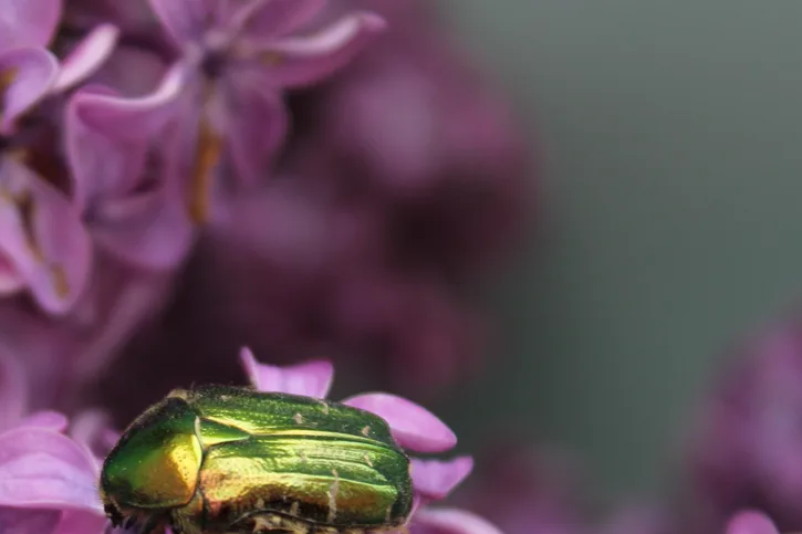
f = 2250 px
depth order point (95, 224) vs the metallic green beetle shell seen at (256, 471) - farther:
Point (95, 224)
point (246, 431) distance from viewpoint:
0.121 meters
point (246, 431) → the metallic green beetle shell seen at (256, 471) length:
0.003 meters
